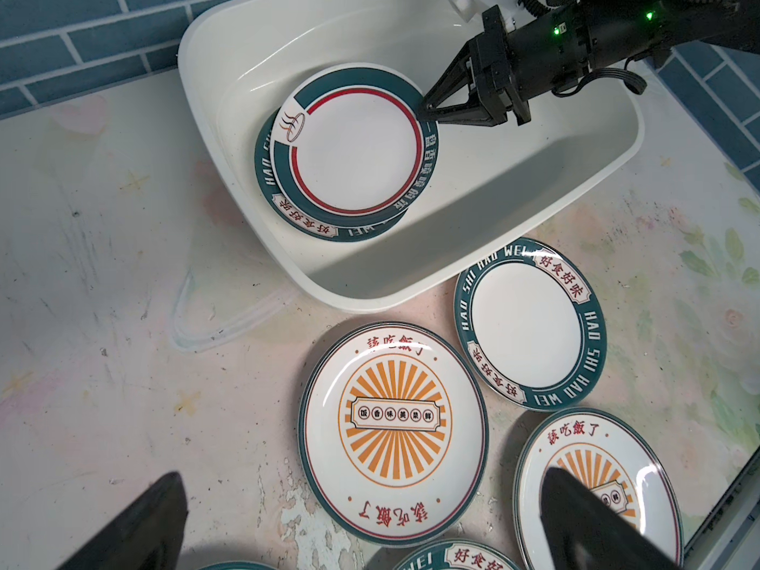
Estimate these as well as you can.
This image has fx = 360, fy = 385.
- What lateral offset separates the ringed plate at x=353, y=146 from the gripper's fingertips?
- 12 mm to the left.
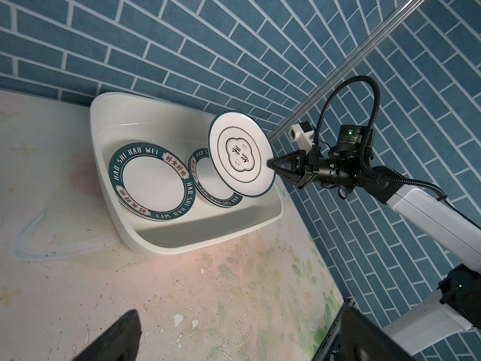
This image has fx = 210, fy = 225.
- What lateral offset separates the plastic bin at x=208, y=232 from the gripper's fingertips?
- 80 mm to the left.
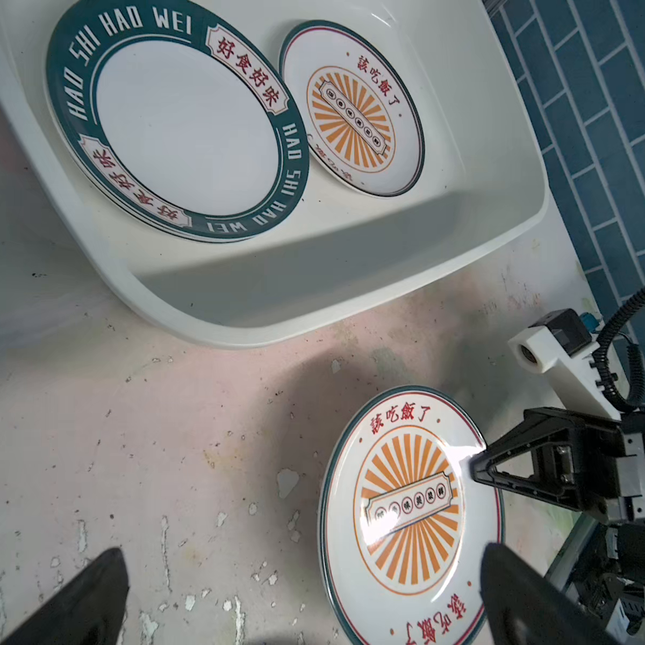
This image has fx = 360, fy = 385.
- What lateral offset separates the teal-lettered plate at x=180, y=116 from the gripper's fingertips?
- 91 mm to the left.
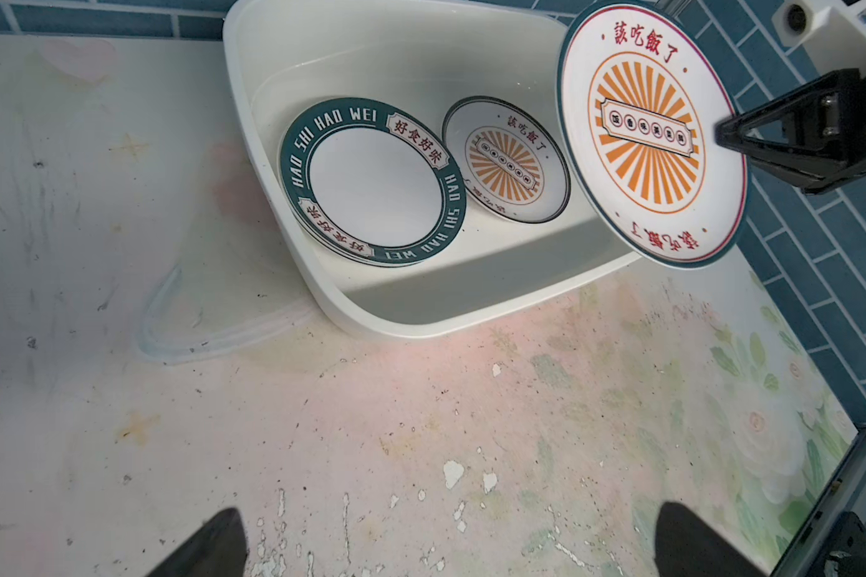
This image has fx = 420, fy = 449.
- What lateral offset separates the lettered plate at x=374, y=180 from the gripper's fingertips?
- 76 mm to the left.
